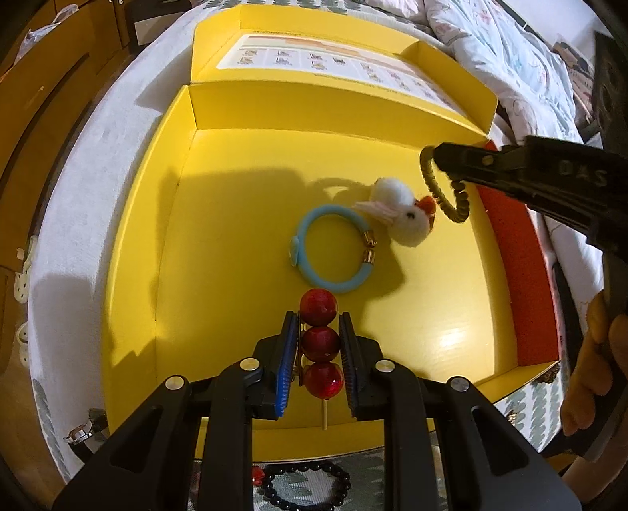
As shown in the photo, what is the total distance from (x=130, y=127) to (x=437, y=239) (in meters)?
0.319

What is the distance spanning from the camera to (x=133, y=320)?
4.24 inches

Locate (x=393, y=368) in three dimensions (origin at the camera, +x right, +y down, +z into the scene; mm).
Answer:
(26, 36, 71)

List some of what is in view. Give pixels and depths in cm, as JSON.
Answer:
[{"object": "yellow box", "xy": [241, 221], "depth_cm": 17.1}, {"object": "red bead stick", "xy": [320, 343], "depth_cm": 10.1}]

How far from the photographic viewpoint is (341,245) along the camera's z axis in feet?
0.578

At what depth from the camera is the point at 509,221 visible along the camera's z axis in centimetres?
19.9

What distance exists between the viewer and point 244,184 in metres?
0.183

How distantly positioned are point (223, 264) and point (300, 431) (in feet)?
0.388

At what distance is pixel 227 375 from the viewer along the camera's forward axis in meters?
0.067

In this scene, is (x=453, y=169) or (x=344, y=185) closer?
(x=453, y=169)

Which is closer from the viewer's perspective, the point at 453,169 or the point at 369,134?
the point at 453,169

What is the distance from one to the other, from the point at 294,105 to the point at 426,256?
0.173 meters

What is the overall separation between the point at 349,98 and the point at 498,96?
0.421m

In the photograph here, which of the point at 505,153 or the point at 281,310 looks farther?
the point at 281,310

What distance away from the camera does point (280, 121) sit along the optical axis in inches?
8.03

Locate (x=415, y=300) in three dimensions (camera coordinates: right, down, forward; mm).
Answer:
(76, 33, 171)

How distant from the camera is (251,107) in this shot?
18.6 centimetres

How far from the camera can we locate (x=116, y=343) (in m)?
0.087
